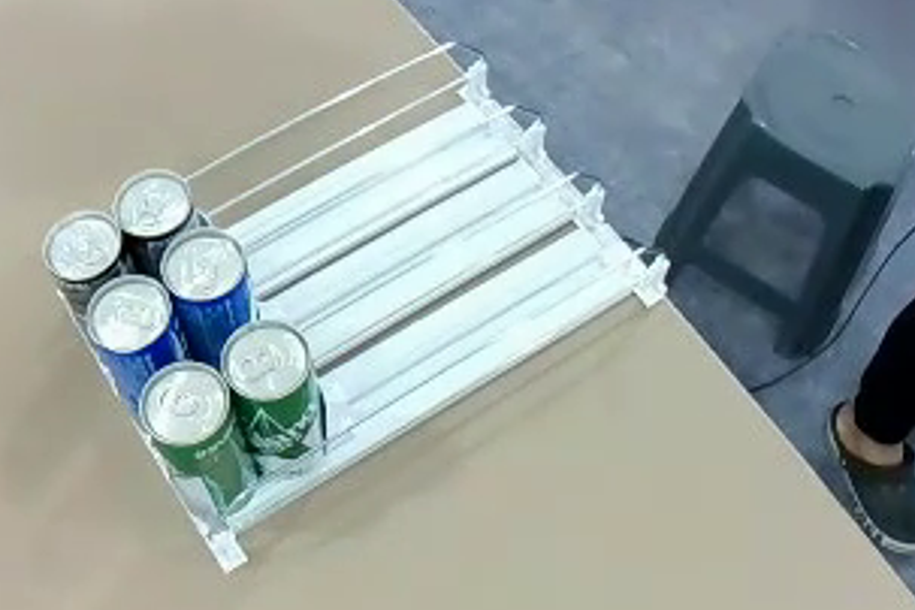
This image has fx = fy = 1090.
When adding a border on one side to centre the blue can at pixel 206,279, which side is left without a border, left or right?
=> right
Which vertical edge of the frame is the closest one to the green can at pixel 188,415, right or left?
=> left
